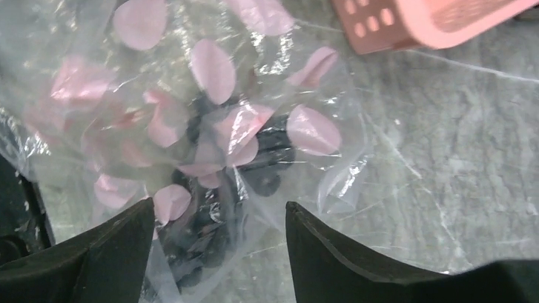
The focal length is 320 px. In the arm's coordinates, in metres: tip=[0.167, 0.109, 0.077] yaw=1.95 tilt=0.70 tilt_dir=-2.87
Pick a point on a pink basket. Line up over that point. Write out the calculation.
Pink basket: pixel (426, 20)
Spot straight below the gripper: (214, 182)
Error right in the image ≈ 0.089 m
Error up in the image ≈ 0.082 m
Image right, in the arm's axes = (cos(yaw), sin(yaw)) = (cos(1.95), sin(1.95)) = (-0.370, 0.929)
Image up, in the arm's axes = (-sin(yaw), cos(yaw)) = (-0.929, -0.370)
Move = error right × image right + error up × image up = 0.089 × (-0.370, 0.929) + 0.082 × (-0.929, -0.370) = (-0.109, 0.052) m
New position = tip + move = (0.167, 0.109) + (-0.109, 0.052) = (0.058, 0.161) m
Length of the move = √((-0.109)² + 0.052²) = 0.121 m
Lined up before the move (within 0.02 m)? 0.121 ≥ 0.02, so no
